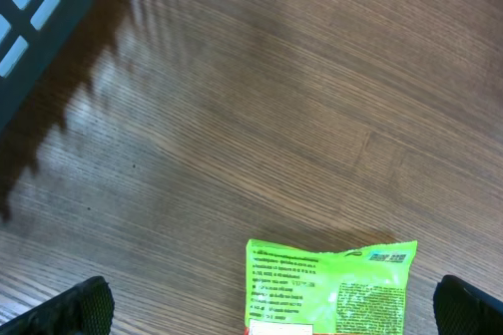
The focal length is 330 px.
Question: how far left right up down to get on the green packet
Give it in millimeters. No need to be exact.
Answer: 38 to the right / 112 down

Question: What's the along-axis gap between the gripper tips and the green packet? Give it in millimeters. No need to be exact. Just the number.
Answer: 107

